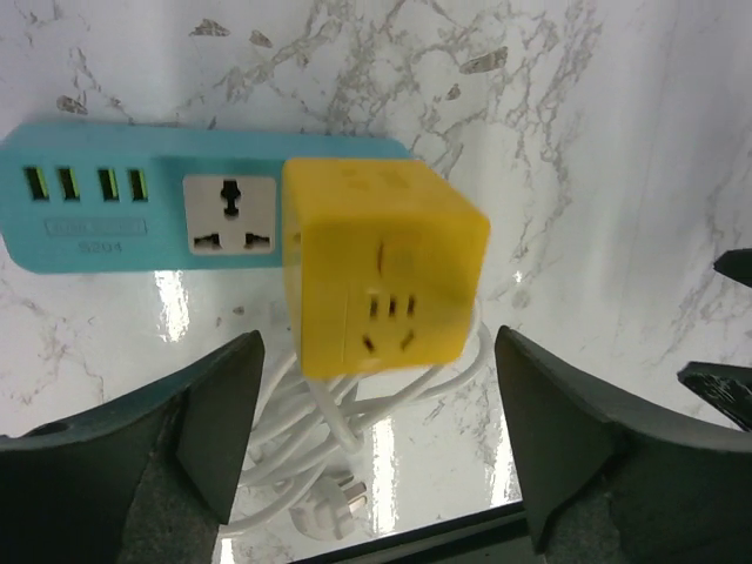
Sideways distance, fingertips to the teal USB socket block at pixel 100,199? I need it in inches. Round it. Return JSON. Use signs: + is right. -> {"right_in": -4}
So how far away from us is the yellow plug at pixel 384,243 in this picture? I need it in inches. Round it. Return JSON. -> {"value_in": 5}
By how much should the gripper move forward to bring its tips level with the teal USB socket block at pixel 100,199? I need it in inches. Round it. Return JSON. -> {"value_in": 2}
